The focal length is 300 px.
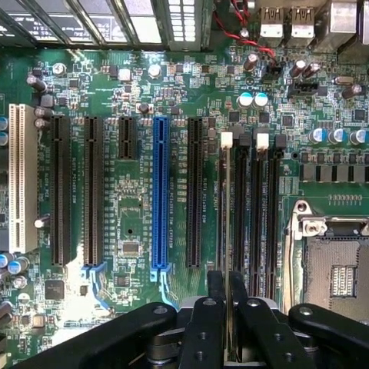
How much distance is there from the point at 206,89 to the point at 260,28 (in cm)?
4.6

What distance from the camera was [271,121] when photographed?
187 mm

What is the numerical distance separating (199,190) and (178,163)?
0.070 feet

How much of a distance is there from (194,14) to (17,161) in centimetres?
12.6

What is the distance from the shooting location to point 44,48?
7.48 inches

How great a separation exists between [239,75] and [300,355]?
6.26 inches

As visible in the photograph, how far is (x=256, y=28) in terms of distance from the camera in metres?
0.178

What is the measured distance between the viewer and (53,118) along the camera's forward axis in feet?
0.602

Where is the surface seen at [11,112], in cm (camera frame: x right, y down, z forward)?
(-9.9, -4.1, 17.7)

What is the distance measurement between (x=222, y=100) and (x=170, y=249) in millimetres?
98

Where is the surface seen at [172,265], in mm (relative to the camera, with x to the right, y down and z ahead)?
(-7, 51, 191)

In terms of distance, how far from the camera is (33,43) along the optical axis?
18.5cm

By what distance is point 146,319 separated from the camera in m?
0.095

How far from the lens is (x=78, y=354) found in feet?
0.250

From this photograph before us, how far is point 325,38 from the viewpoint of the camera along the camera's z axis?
16.6 centimetres

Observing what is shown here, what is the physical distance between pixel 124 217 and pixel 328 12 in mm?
165

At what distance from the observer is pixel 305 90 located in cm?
17.8

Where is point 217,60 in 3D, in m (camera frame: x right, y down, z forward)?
(0.020, -0.077, 0.187)
